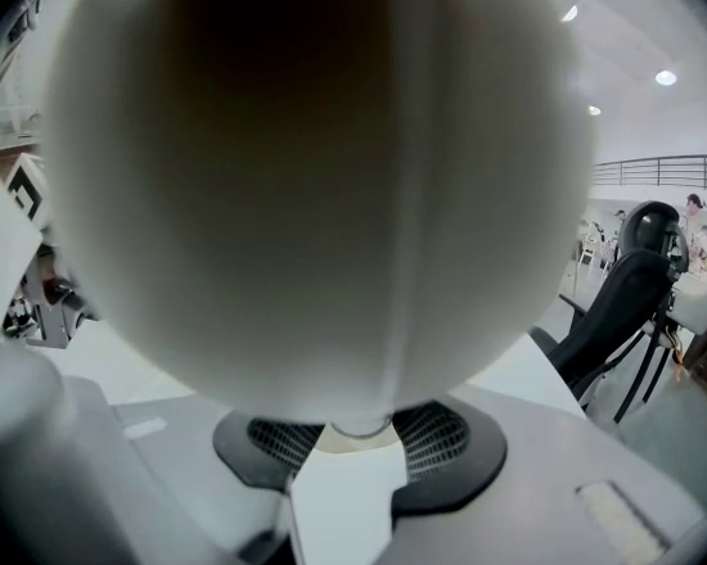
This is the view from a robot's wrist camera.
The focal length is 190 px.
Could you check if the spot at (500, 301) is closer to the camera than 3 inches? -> yes
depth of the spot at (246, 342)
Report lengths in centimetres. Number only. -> 5
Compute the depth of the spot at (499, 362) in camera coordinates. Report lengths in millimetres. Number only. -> 264
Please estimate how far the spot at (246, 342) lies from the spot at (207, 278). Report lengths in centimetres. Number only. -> 2
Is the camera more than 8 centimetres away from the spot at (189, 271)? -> no
